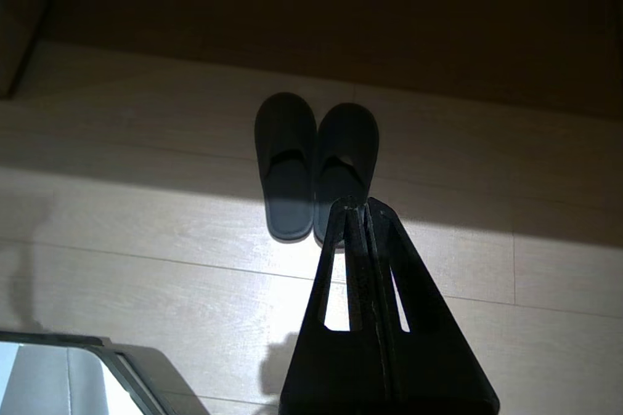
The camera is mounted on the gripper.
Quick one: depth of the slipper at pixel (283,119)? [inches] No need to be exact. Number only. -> 27
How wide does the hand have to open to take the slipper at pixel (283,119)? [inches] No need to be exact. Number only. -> 4
